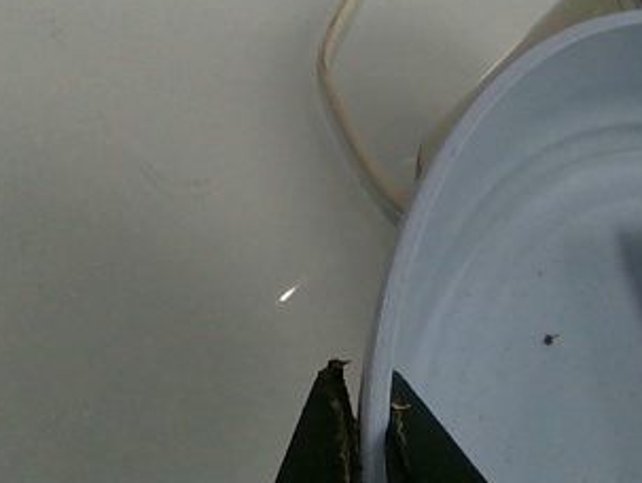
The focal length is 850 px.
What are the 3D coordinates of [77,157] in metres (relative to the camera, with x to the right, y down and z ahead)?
(-0.115, -0.040, 0.391)

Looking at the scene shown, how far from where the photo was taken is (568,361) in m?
0.142

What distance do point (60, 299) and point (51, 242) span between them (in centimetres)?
2.7

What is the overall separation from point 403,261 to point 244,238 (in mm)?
313

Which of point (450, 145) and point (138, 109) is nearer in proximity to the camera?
point (450, 145)

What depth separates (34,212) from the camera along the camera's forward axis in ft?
1.213

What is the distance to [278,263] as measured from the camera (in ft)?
1.359

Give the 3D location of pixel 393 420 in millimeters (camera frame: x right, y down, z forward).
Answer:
(7, 18, 90)

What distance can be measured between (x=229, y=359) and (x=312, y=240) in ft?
0.263

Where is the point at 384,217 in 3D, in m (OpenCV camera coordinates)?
(0.033, -0.013, 0.456)

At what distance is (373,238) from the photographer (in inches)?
17.57

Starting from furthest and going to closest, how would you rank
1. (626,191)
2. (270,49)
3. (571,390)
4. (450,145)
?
(270,49) → (626,191) → (571,390) → (450,145)

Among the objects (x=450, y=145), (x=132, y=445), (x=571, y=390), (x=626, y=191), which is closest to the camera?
(x=450, y=145)

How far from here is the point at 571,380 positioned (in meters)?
0.141

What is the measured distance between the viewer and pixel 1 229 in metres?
0.359

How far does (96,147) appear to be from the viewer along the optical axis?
0.398 meters

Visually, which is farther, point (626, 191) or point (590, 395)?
point (626, 191)

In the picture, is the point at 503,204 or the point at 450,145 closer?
the point at 450,145

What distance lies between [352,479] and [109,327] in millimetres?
295

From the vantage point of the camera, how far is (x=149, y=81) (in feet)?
1.407

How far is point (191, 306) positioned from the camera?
0.383m

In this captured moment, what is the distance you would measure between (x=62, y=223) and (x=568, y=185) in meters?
0.269

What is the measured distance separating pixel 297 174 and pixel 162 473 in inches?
6.68
